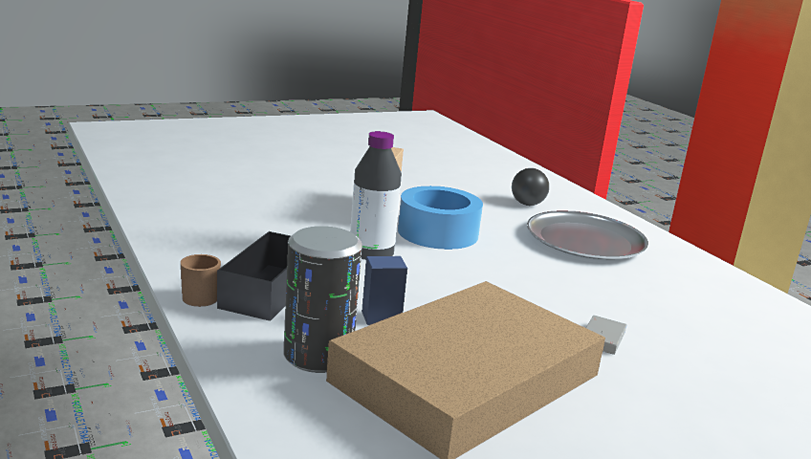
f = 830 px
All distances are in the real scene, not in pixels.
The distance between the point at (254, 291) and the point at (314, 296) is 130 mm.
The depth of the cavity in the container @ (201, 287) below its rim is 38 mm.
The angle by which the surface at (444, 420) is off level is 89°.
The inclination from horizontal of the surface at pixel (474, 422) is 90°.
